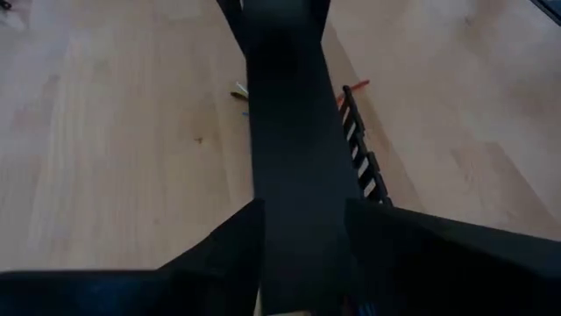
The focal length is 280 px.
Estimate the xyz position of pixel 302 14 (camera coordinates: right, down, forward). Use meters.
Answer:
(0.014, -0.101, 0.197)

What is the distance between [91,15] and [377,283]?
1.175 feet

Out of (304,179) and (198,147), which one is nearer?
(304,179)

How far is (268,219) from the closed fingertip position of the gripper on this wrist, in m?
0.022

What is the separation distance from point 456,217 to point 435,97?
0.358ft

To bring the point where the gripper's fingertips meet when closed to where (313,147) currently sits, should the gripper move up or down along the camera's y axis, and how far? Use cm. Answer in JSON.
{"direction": "up", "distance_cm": 2.5}

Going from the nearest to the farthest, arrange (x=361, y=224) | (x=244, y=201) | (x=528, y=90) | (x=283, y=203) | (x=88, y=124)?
(x=361, y=224) < (x=283, y=203) < (x=244, y=201) < (x=88, y=124) < (x=528, y=90)

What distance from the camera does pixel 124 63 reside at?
0.840 feet

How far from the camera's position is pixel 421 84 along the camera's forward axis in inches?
9.99

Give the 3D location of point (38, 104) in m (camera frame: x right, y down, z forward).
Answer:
(-0.200, -0.045, 0.229)

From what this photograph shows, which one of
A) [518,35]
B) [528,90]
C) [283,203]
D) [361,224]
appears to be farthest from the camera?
[518,35]

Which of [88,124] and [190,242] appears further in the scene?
[88,124]

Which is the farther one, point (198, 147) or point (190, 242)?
point (198, 147)

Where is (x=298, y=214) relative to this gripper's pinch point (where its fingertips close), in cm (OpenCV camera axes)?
(-0.3, 0.5, 1.4)

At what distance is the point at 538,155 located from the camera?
0.218 m

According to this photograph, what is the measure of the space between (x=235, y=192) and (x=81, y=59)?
20.0cm

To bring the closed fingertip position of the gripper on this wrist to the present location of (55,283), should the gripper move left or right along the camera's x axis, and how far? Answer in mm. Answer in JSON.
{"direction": "left", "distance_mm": 38}

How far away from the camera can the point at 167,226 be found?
0.183 metres

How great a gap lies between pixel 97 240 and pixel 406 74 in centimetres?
27.7

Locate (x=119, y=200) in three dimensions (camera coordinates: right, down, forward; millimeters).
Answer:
(-110, 27, 191)

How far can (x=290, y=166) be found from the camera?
0.137 meters

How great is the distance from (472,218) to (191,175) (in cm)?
19.6

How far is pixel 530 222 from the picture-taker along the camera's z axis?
7.52 inches

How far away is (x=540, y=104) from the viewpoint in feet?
0.808

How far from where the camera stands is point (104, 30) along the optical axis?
0.915 ft

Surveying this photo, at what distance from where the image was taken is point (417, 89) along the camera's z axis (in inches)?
9.86

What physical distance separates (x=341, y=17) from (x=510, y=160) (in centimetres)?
20.9
